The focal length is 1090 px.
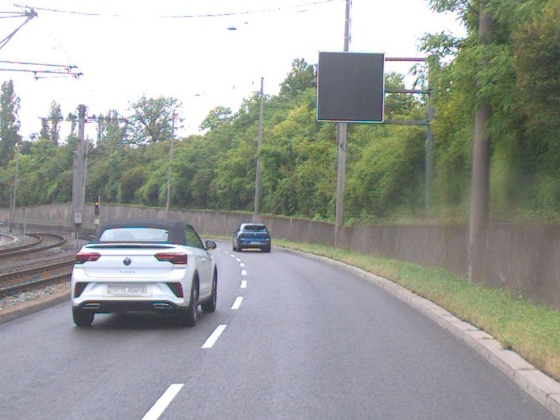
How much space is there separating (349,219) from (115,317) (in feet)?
134

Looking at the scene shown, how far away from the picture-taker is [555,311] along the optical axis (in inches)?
577

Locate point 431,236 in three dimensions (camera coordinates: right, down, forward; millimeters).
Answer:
(4056, 675, 29028)

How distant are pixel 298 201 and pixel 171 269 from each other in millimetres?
61968

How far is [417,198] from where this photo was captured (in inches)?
1639

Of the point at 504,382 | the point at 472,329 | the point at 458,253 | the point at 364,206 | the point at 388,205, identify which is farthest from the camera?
the point at 364,206

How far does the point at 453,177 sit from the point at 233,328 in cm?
1938

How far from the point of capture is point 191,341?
14.7 meters

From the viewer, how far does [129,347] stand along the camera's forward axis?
13.8 meters

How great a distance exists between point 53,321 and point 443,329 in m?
6.08

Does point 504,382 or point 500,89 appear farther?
point 500,89

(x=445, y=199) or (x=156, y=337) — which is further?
(x=445, y=199)

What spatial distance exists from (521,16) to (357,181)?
31.5 meters

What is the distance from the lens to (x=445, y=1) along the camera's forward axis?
22.7 meters

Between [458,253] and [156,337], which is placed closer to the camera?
[156,337]

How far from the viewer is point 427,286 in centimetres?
2090

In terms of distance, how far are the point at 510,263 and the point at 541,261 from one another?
2.45m

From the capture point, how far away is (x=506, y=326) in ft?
44.1

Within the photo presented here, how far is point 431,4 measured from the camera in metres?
22.4

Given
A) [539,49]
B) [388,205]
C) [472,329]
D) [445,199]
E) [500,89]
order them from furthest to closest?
[388,205] > [445,199] > [500,89] > [539,49] > [472,329]

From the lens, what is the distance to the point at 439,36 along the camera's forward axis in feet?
81.8

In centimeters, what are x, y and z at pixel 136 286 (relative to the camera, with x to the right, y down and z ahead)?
(-192, 98, 1493)

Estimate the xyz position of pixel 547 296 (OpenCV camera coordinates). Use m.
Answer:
(4.00, 1.24, 16.08)
